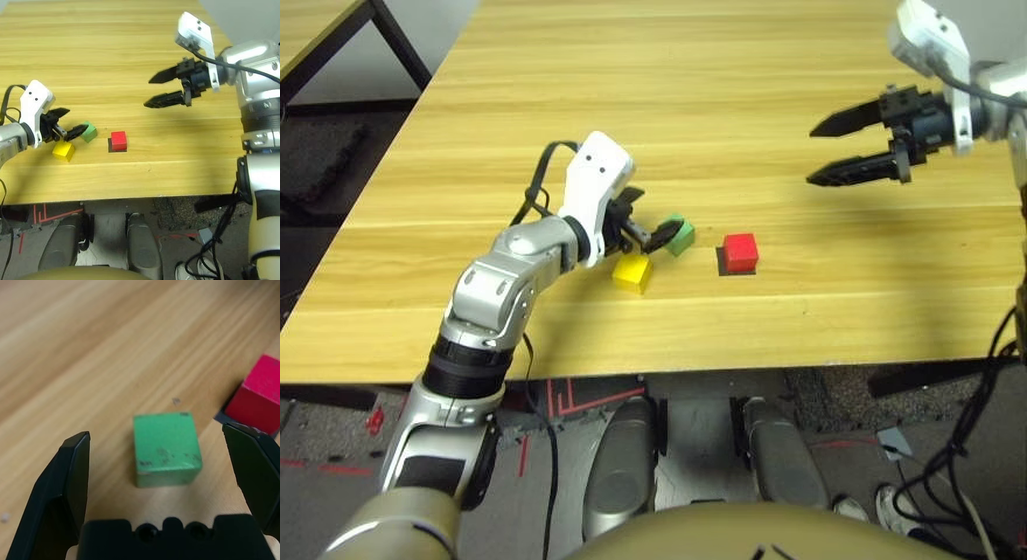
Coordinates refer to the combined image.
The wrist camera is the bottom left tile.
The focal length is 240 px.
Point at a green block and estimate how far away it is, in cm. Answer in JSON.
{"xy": [167, 449], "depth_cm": 14.5}
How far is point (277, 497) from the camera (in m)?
0.079
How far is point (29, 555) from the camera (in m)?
0.061
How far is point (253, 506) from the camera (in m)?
0.095
